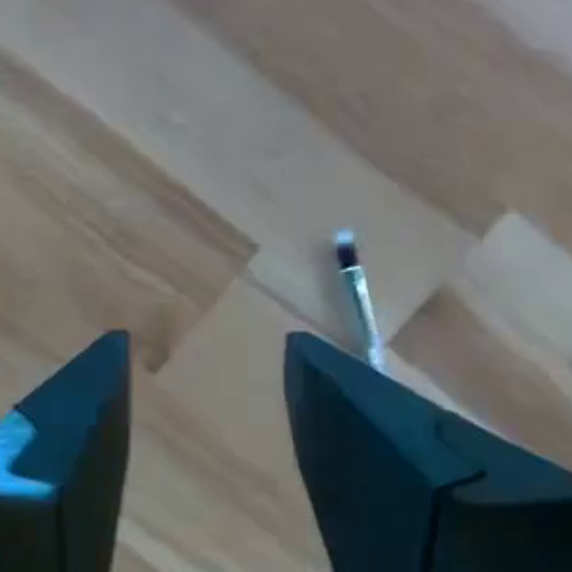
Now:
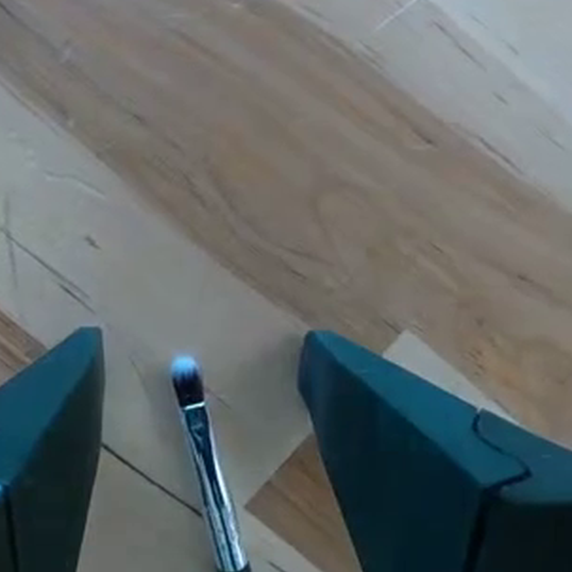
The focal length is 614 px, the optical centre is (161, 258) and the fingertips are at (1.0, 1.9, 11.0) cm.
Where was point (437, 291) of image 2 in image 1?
[535, 180]
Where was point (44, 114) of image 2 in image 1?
[243, 59]
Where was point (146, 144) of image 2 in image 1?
[315, 78]
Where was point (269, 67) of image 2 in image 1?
[408, 16]
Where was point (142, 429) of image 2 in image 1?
[309, 291]
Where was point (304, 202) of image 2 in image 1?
[433, 117]
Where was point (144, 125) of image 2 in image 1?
[315, 65]
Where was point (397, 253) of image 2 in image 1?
[504, 153]
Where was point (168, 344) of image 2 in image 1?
[328, 221]
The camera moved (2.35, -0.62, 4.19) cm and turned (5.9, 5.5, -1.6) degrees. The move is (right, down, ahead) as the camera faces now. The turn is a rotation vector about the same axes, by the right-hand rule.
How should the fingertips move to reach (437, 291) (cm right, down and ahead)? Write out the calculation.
In image 1: (535, 180)
Lens distortion: small
Without the rotation = (535, 180) rotated by (-5.9, -5.5, 1.6) degrees = (457, 255)
Parallax in y = 255 − 291 = -36 px
Pixels from centre = 255 − 258 = -3 px
Depth = (focal length × move down − pixels from centre × move ahead) ÷ parallax = (614 × (-0.62) − (-3) × 4.19) ÷ (-36) = (-380.68 − (-12.57)) ÷ (-36) = -368.11 ÷ (-36) = 10.2 cm
Right of the camera = (x − centre x) × depth ÷ focal length = (437 − 161) × 10.2 ÷ 614 = 4.6 cm
Down from the camera = (y − centre y) × depth ÷ focal length = (291 − 258) × 10.2 ÷ 614 = 0.5 cm
From the fingertips = (right, down, depth) − fingertips = (4.6, 0.5, 10.2) − (1.0, 1.9, 11.0) = (3.6, -1.4, -0.8) cm
Would closing now pinch that exact spot? maybe
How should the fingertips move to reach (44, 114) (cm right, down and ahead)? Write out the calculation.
In image 1: (243, 59)
Lens distortion: small
Without the rotation = (243, 59) rotated by (-5.9, -5.5, 1.6) degrees = (187, 130)
Parallax in x = 187 − 44 = 143 px
Pixels from centre = 187 − 161 = 26 px
Depth = (focal length × move right − pixels from centre × move ahead) ÷ parallax = (614 × 2.35 − 26 × 4.19) ÷ 143 = (1442.9 − 108.94) ÷ 143 = 1333.96 ÷ 143 = 9.3 cm
Right of the camera = (x − centre x) × depth ÷ focal length = (44 − 161) × 9.3 ÷ 614 = -1.8 cm
Down from the camera = (y − centre y) × depth ÷ focal length = (114 − 258) × 9.3 ÷ 614 = -2.2 cm
From the fingertips = (right, down, depth) − fingertips = (-1.8, -2.2, 9.3) − (1.0, 1.9, 11.0) = (-2.8, -4.1, -1.7) cm
Would closing now pinch that exact spot? no
